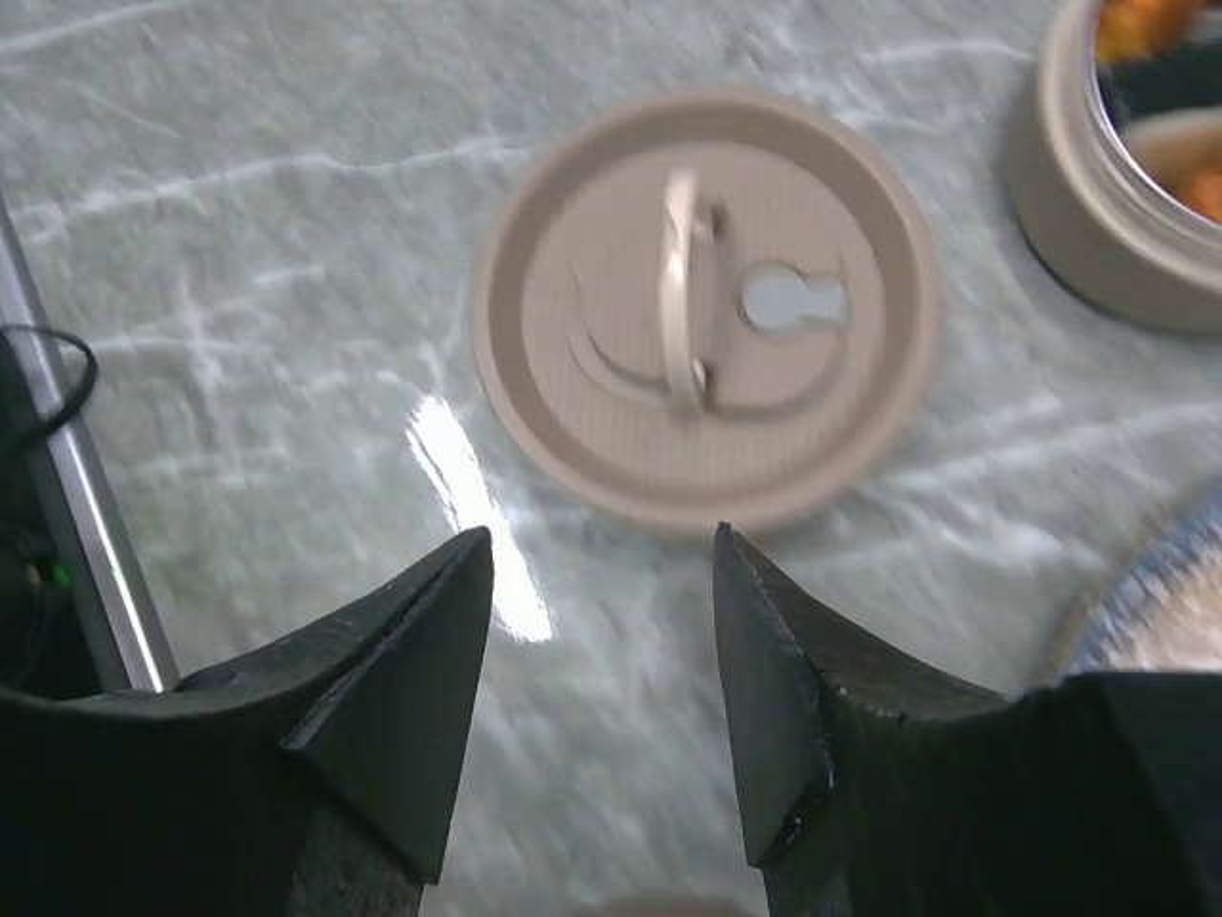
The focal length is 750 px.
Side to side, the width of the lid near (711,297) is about 11.3 centimeters.
